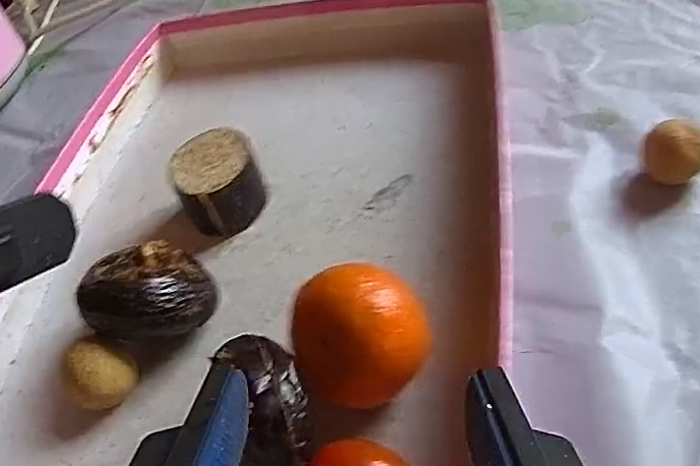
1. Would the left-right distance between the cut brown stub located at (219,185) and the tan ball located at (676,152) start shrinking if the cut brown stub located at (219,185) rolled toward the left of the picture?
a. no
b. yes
a.
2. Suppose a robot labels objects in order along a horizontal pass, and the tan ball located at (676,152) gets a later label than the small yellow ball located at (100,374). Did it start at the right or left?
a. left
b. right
a.
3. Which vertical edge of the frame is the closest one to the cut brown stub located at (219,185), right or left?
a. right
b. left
b.
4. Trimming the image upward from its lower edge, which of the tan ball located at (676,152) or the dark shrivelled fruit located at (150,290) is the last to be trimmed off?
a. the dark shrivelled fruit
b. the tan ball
b.
